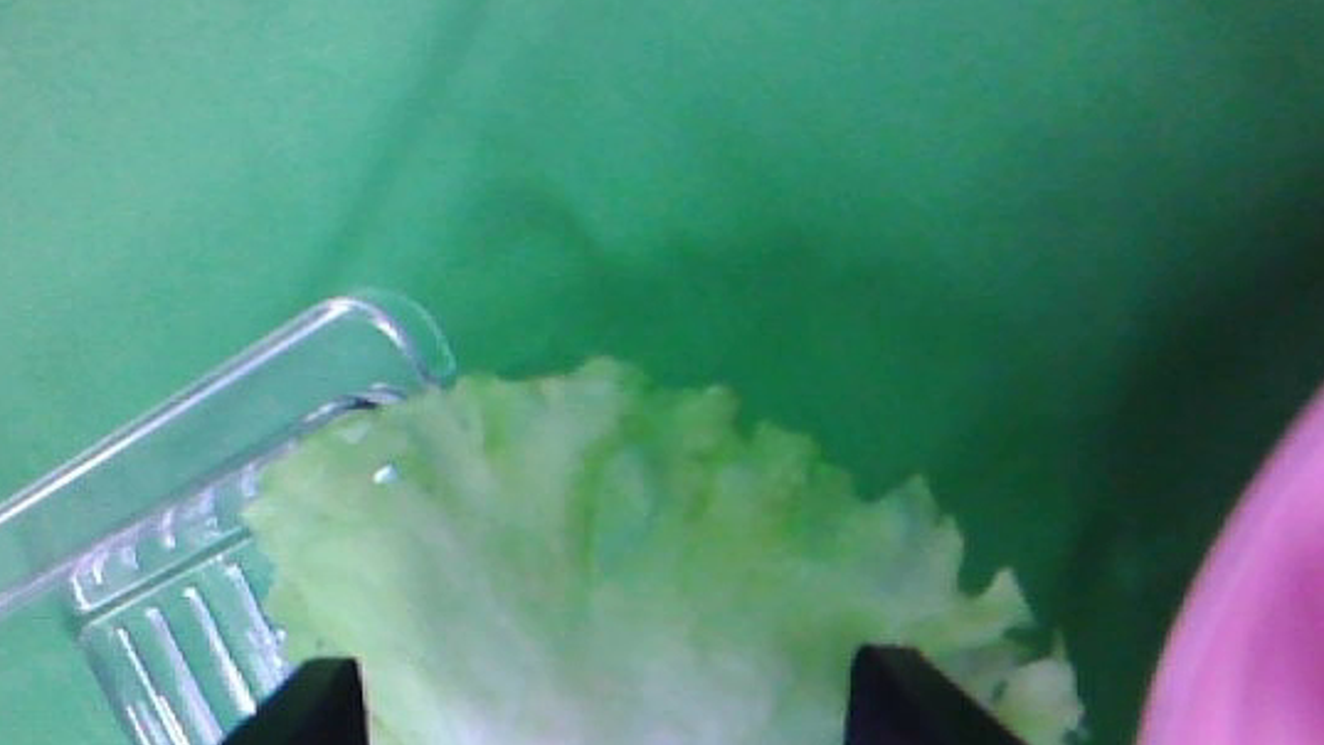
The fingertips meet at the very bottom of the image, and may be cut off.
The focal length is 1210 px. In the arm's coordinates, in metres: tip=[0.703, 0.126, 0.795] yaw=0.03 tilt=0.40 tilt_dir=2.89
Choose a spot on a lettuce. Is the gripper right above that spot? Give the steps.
Lettuce: at (654, 699)
Going straight down, the gripper lands at: (632, 697)
Offset right in the image ≈ 0.002 m
Offset up in the image ≈ 0.000 m
Image right, in the arm's axes = (cos(yaw), sin(yaw)) = (cos(0.03), sin(0.03)) = (1.000, 0.030)
Image up, in the arm's axes = (-sin(yaw), cos(yaw)) = (-0.030, 1.000)
Move = offset right * image right + offset up * image up = 0.002 * (1.000, 0.030) + 0.000 * (-0.030, 1.000) = (0.002, 0.000) m
New position = tip + move = (0.703, 0.126) + (0.002, 0.000) = (0.705, 0.126) m
Distance to move = sqrt(0.002^2 + 0.000^2) = 0.002 m
Lined up (within 0.02 m)? 0.002 < 0.02, so yes
